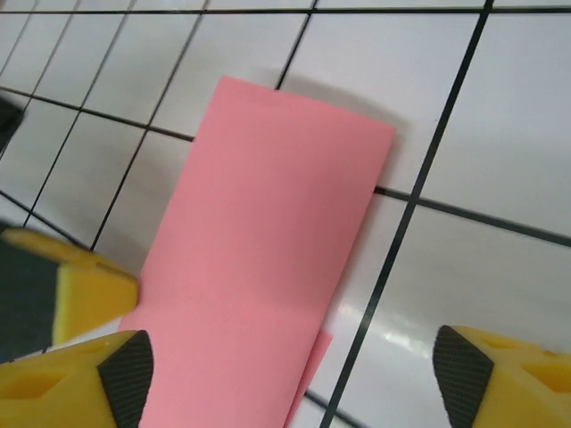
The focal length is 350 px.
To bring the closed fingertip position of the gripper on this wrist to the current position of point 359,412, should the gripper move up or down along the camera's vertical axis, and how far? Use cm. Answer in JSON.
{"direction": "down", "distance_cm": 4.7}

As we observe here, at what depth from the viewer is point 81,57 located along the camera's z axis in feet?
1.111

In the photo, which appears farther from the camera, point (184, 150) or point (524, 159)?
point (184, 150)

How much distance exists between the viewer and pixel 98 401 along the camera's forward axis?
69mm

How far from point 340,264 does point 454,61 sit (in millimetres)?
112

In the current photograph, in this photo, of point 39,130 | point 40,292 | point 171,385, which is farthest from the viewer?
point 39,130

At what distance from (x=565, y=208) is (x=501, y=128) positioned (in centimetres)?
4.1

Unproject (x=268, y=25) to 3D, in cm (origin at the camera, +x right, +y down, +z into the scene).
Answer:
(-1.1, -12.8, 23.3)

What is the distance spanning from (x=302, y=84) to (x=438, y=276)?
0.131 metres

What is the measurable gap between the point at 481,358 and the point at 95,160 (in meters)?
0.295

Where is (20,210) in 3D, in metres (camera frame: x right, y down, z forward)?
(-0.238, -0.006, 0.313)

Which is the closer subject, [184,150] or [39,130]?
[184,150]

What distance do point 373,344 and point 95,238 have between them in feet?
0.687

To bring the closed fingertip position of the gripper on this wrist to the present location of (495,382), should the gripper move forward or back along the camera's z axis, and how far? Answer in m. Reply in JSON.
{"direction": "back", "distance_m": 0.026}

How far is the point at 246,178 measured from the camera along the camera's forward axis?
0.178 m

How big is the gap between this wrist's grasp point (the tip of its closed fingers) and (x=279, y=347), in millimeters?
74

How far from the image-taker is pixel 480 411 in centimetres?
7.2

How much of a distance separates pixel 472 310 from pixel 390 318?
3.2cm

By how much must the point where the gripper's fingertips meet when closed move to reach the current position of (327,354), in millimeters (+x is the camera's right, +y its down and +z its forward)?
(17, 27, 66)

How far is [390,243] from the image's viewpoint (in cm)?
16.0

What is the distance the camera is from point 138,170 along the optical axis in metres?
0.253

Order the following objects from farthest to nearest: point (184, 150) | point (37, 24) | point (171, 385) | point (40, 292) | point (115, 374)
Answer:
point (37, 24)
point (184, 150)
point (171, 385)
point (40, 292)
point (115, 374)

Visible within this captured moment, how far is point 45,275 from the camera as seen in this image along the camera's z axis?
141 millimetres

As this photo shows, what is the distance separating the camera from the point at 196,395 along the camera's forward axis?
0.558ft

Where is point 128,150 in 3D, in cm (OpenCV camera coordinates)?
(-11.9, -5.1, 26.6)

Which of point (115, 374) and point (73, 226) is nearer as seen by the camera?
point (115, 374)

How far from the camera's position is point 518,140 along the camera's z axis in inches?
5.78
